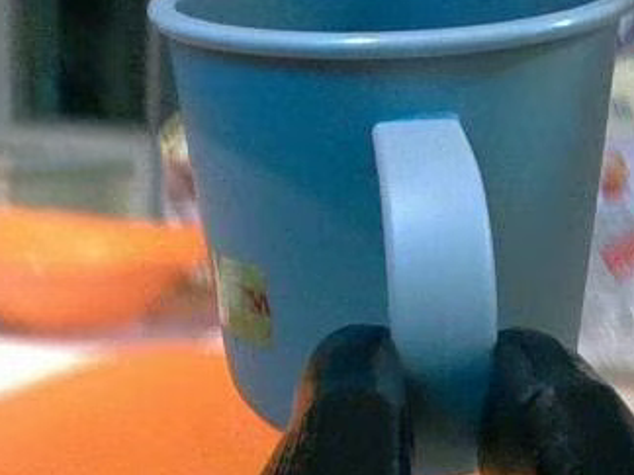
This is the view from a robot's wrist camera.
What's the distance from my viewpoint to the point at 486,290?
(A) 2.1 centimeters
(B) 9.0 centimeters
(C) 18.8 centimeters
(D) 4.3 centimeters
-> (B) 9.0 centimeters
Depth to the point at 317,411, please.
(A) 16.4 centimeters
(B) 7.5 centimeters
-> (B) 7.5 centimeters
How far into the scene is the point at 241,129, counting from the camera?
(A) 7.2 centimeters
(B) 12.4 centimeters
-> (B) 12.4 centimeters
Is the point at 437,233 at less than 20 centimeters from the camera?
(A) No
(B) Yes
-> (B) Yes
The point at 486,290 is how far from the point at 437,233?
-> 0.9 centimeters
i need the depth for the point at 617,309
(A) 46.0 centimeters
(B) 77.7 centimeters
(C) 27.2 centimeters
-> (A) 46.0 centimeters
